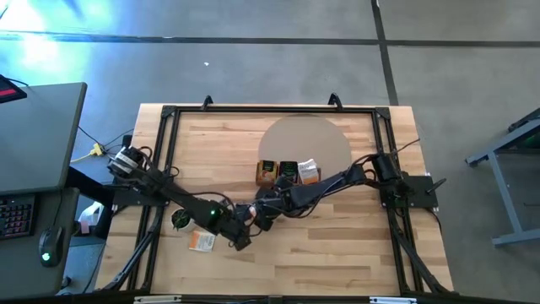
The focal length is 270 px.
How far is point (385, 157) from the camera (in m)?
0.706
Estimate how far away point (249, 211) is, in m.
0.869
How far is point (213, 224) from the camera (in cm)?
79.9
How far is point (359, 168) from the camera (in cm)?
69.4
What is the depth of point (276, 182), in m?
0.949
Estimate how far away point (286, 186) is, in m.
0.951
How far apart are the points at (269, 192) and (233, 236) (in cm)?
19.7
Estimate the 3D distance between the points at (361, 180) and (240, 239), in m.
0.374
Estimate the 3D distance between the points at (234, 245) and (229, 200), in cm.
15.0
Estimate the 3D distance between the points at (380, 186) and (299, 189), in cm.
22.1
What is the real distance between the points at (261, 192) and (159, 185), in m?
0.333
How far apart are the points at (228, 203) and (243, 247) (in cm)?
15.7
